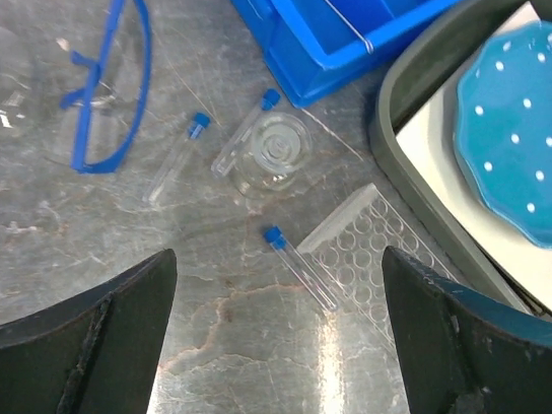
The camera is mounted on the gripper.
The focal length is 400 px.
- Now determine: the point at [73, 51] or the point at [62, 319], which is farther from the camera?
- The point at [73, 51].
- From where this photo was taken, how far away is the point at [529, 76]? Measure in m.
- 0.339 meters.
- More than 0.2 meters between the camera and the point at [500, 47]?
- Yes.
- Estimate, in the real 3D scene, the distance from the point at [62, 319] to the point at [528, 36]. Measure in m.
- 0.401 meters.
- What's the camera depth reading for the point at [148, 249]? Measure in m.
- 0.307 meters.
